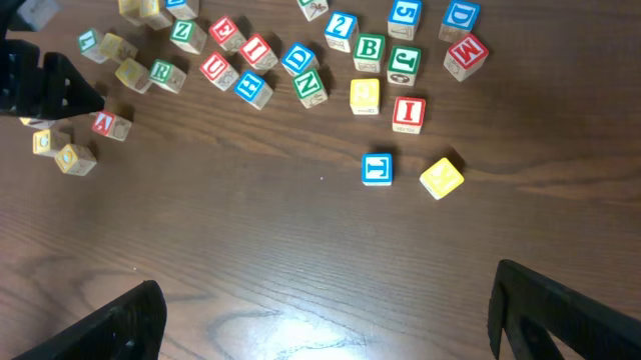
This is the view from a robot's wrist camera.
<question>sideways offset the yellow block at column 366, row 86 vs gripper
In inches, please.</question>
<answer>Should be 2.0 inches to the right.</answer>
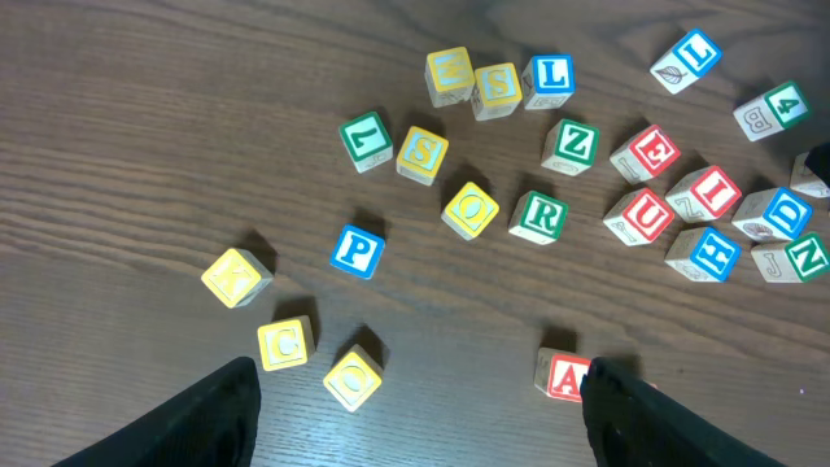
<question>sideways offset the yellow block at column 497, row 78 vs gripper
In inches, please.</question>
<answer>Should be 2.3 inches to the right.</answer>
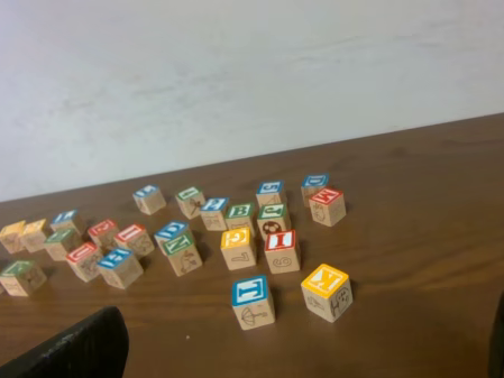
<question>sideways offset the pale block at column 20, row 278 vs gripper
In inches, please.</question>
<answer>Should be 12.5 inches to the left.</answer>
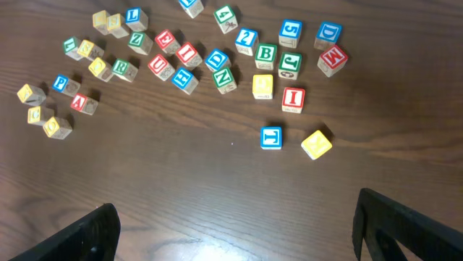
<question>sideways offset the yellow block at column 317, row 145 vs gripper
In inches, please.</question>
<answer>Should be 4.8 inches to the right.</answer>
